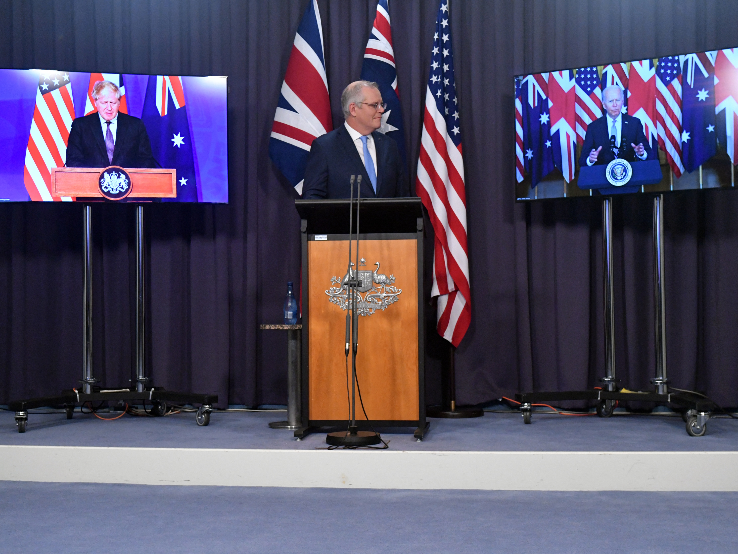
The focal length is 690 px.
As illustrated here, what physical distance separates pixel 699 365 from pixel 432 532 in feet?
8.45

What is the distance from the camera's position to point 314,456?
8.53ft

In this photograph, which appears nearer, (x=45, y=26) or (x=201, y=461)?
(x=201, y=461)

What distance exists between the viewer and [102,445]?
115 inches

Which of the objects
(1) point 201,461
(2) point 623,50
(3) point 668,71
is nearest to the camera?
(1) point 201,461

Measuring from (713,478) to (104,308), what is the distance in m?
3.39

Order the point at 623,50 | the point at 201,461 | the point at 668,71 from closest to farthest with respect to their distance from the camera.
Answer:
the point at 201,461 → the point at 668,71 → the point at 623,50

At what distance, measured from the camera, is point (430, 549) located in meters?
1.85

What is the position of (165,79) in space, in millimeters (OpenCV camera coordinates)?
(-1106, -1070, 3710)

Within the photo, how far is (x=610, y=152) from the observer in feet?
11.3

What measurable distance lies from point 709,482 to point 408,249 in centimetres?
147

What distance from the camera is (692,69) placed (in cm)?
330

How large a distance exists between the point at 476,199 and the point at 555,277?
2.15 feet

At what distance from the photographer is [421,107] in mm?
4163

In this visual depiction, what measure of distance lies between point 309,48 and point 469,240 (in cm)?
148

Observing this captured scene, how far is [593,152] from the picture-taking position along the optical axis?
3.47m

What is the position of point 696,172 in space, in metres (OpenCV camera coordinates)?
(1.57, -0.50, 3.30)

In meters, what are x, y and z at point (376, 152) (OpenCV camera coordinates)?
(0.04, -0.64, 3.50)

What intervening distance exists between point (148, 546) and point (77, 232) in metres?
2.83

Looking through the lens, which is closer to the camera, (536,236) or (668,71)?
(668,71)

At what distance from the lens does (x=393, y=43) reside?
4209mm

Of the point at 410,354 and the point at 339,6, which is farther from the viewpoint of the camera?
the point at 339,6

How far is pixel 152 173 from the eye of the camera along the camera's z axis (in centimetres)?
365
